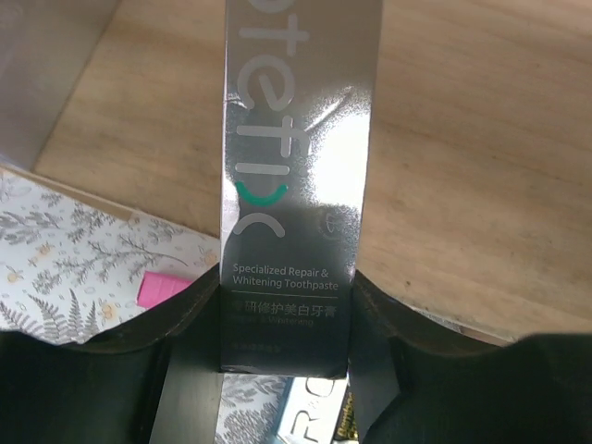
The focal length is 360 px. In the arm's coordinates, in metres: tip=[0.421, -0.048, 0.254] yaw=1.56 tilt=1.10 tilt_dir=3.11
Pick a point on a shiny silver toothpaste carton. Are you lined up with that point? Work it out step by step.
Shiny silver toothpaste carton: pixel (299, 88)
Where the gripper would land if lowered straight down: (285, 269)
Gap right in the image ≈ 0.002 m
Gap up in the image ≈ 0.046 m
Image right, in the arm's axes = (cos(yaw), sin(yaw)) = (cos(1.56), sin(1.56)) = (0.011, 1.000)
Image up, in the arm's axes = (-sin(yaw), cos(yaw)) = (-1.000, 0.011)
Move = gap right × image right + gap up × image up = 0.002 × (0.011, 1.000) + 0.046 × (-1.000, 0.011) = (-0.046, 0.003) m
New position = tip + move = (0.421, -0.048) + (-0.046, 0.003) = (0.375, -0.045) m
Length of the move = √((-0.046)² + 0.003²) = 0.046 m
Lined up (within 0.02 m)? 0.046 ≥ 0.02, so no
